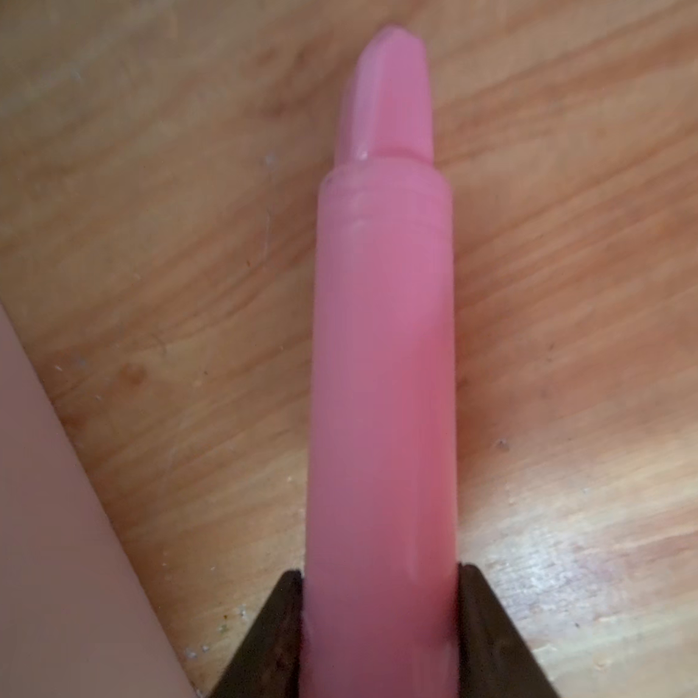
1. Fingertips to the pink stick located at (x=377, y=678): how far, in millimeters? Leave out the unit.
23
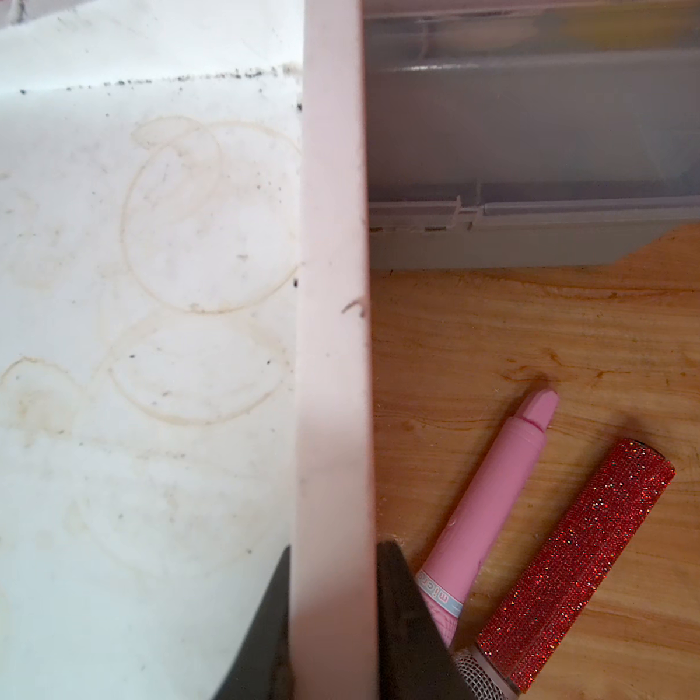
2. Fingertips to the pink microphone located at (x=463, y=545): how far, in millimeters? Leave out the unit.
229
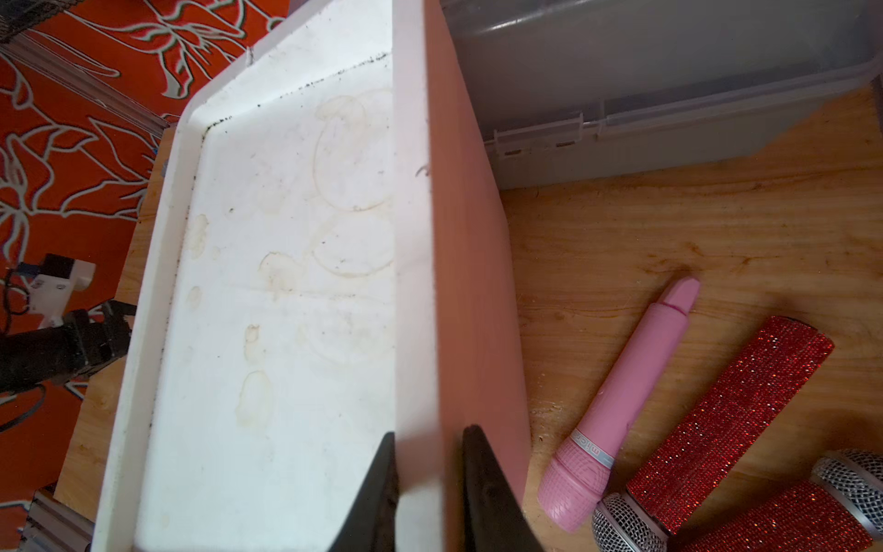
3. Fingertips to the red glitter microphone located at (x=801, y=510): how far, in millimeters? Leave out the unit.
315
